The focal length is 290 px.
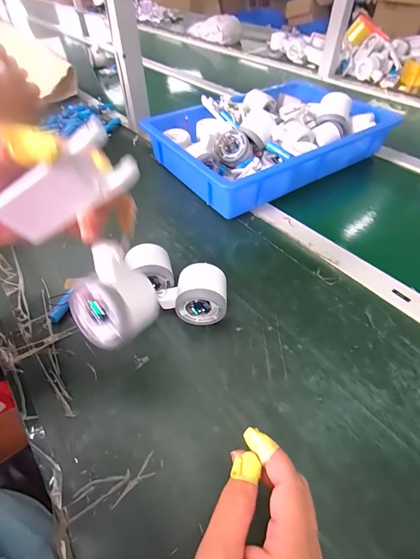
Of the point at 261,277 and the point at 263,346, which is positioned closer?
the point at 263,346

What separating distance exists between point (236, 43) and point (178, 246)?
1180mm

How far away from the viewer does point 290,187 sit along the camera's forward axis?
0.512 m

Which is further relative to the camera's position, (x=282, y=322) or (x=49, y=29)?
(x=49, y=29)

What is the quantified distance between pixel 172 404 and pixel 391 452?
20.9 centimetres

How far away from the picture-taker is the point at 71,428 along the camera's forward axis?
28.6cm

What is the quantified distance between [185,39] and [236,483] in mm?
1602

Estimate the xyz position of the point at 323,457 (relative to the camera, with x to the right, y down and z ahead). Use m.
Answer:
(0.103, 0.161, 0.267)

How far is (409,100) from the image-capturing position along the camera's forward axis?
822 millimetres

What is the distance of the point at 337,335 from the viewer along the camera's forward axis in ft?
1.143

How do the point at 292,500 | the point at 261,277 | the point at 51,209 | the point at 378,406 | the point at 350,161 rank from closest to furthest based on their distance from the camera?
the point at 292,500 < the point at 51,209 < the point at 378,406 < the point at 261,277 < the point at 350,161

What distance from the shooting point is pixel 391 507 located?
0.798 ft

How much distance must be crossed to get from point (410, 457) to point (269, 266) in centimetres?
25.6

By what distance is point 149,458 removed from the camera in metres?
0.268

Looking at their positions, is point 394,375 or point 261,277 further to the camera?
point 261,277

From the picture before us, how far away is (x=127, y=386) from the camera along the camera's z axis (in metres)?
0.313

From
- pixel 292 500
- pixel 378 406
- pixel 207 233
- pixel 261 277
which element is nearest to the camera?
pixel 292 500

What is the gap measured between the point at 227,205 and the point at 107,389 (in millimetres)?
307

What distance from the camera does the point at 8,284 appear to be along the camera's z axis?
405 millimetres

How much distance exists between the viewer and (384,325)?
355 mm

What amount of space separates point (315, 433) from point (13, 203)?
0.316m

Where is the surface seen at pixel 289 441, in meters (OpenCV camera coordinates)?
(0.074, 0.152, 0.276)

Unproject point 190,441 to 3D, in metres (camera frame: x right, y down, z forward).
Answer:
(-0.018, 0.153, 0.278)
